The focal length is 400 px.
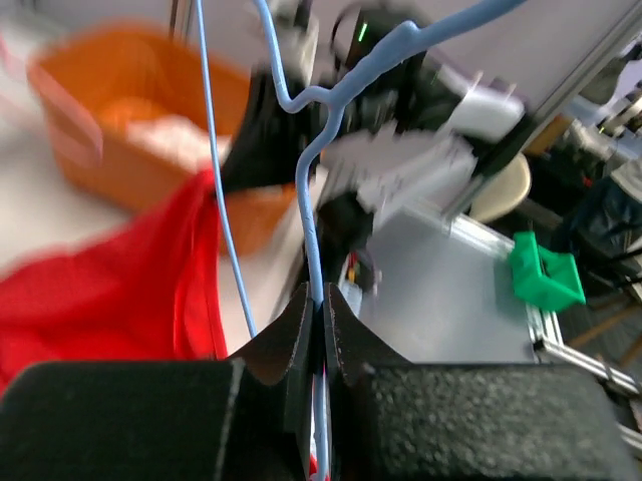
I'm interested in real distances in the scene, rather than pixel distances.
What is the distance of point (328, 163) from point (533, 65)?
0.44 meters

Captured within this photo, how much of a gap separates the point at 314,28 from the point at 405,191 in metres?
0.32

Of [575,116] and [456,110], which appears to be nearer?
[456,110]

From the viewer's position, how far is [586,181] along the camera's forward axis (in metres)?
2.43

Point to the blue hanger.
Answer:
(308, 213)

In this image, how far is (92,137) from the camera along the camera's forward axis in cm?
48.6

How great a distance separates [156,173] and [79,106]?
0.674ft

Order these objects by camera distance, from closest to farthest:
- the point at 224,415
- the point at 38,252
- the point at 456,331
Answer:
the point at 224,415 → the point at 38,252 → the point at 456,331

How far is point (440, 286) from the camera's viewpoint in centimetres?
78.9

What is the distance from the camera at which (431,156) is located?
61.2 centimetres

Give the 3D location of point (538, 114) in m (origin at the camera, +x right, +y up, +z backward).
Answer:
(0.390, 0.239, -0.707)

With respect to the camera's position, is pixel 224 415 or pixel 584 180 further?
pixel 584 180

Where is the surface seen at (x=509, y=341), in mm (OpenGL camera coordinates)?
(366, -186, -770)

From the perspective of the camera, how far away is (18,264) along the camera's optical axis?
1.444 feet

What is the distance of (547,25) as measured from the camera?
61.3cm

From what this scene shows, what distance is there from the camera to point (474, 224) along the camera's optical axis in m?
0.97

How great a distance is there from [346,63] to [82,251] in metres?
0.34

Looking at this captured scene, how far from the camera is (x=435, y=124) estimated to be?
1.420 feet
